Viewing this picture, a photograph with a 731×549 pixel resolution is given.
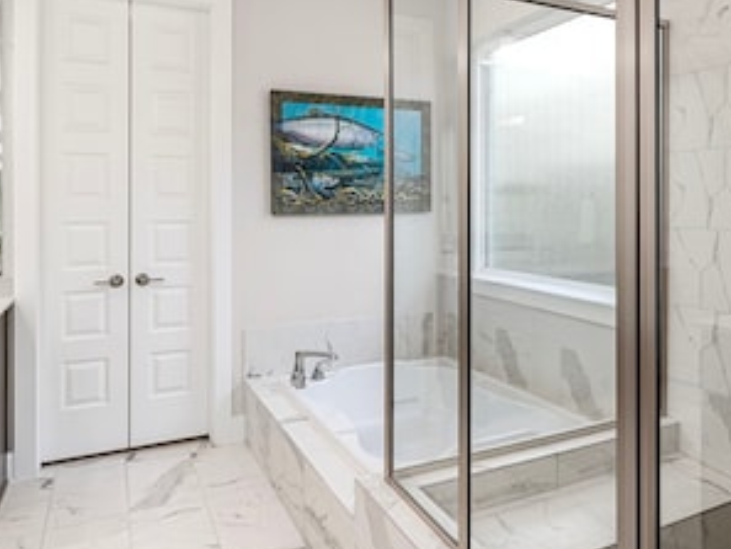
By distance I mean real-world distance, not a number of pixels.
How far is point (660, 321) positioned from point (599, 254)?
0.24 m

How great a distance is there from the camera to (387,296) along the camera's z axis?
2.28 metres

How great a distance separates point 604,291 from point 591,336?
0.16 meters

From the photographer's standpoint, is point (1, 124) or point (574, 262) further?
point (1, 124)

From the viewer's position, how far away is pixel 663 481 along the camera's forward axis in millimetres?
1163

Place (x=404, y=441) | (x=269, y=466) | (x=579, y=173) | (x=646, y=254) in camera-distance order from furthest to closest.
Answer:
(x=269, y=466) → (x=404, y=441) → (x=579, y=173) → (x=646, y=254)

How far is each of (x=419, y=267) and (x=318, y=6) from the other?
213 centimetres

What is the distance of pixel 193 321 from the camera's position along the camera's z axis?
3661 mm

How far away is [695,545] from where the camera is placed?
1.23 metres

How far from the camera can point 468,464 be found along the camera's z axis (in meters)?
1.71

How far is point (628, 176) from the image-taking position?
1108 millimetres

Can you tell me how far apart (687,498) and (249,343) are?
2.69 metres

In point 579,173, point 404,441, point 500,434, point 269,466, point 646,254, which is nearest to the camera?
point 646,254

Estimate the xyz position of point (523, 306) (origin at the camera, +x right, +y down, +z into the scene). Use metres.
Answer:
(0.42, 0.08, 1.66)

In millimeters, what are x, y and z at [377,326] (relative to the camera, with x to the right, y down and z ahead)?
(103, 279, 3809)

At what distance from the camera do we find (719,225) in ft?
3.91

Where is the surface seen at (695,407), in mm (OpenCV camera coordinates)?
(656, 262, 1229)

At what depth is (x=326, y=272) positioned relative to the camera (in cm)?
376

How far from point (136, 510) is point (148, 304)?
40.6 inches

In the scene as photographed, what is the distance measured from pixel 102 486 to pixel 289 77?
2.15m

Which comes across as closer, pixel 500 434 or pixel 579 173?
pixel 579 173

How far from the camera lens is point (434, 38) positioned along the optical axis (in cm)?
188
